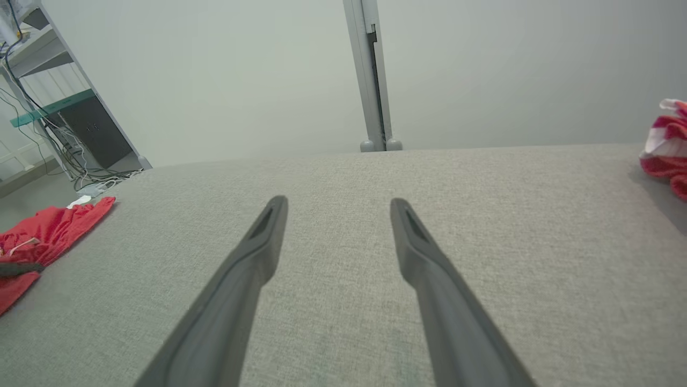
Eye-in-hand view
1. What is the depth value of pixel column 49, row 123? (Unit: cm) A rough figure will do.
166
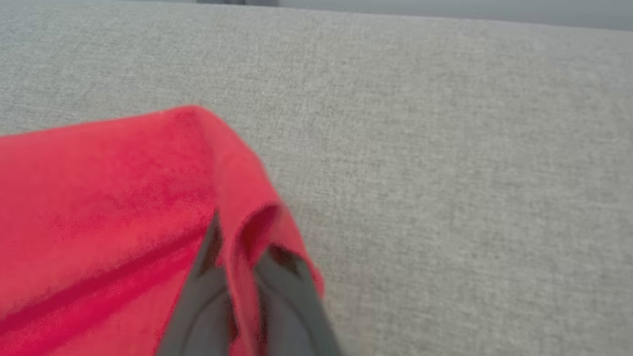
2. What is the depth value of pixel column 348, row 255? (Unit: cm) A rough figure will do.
17
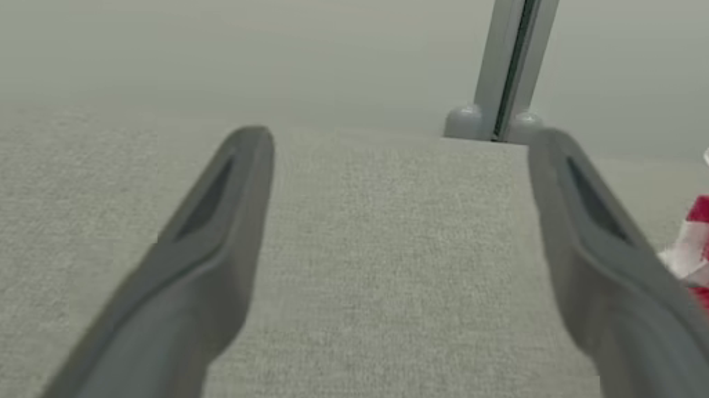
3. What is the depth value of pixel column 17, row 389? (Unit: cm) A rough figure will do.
25
